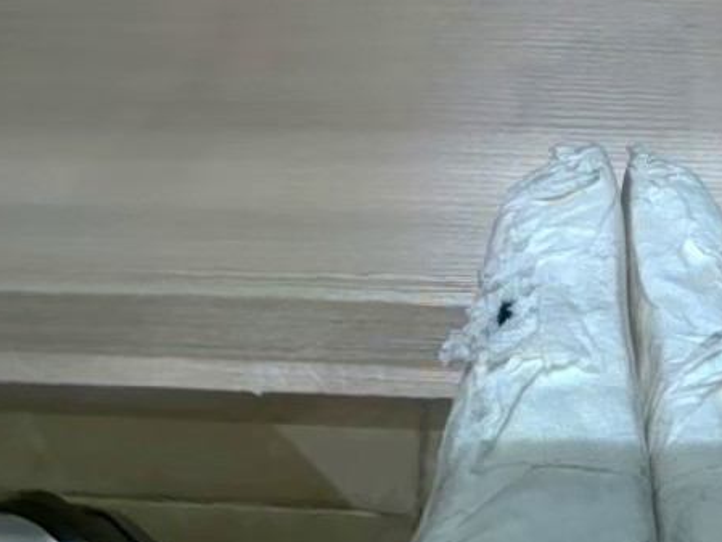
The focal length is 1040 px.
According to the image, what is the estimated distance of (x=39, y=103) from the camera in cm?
45.4

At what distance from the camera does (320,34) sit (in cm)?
43.3

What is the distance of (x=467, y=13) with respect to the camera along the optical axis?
1.384ft

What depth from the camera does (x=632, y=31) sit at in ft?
1.336

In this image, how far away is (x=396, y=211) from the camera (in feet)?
1.339

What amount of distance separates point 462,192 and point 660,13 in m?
0.108

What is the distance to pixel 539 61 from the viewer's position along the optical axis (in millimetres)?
412

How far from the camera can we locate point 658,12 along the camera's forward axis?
0.406 m

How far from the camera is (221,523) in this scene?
0.653m

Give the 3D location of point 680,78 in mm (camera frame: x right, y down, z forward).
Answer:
(127, -76, 400)

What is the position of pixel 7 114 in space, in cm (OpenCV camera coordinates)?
(-14.2, -6.4, 45.6)

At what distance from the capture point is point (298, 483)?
2.107 feet

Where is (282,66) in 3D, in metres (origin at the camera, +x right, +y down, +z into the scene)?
(-0.030, -0.083, 0.434)
